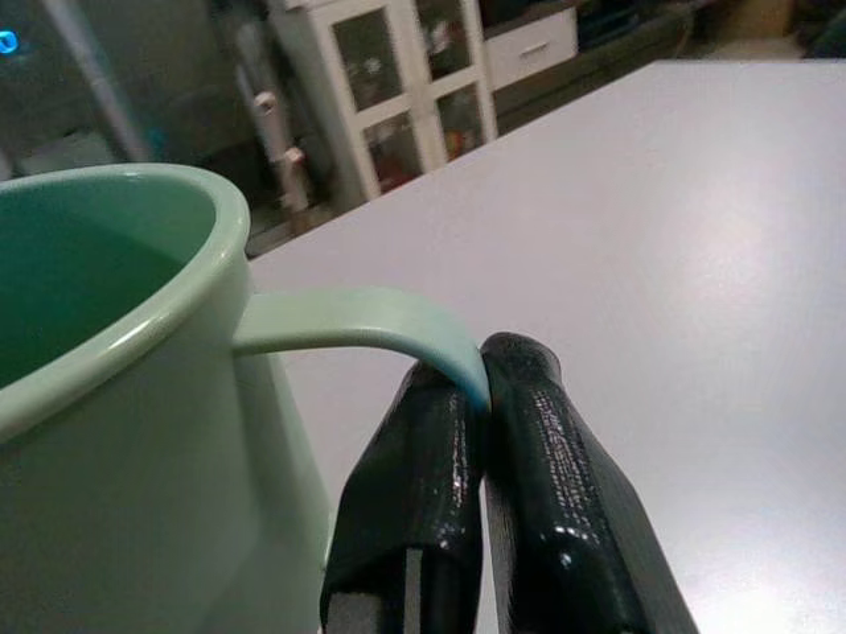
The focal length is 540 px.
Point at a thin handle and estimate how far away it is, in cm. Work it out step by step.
Position in the image: (339, 317)
Opposite edges: (247, 306), (481, 359)
Span in pixels = √((481 − 247)² + (359 − 306)²) = 240 px
True span ≈ 3.8 cm
Depth = focal length × true span ÷ span in pixels = 540 × 3.8 ÷ 240 = 8.6 cm
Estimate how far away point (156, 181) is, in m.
0.109
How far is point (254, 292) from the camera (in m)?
0.090
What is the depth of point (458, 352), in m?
0.077
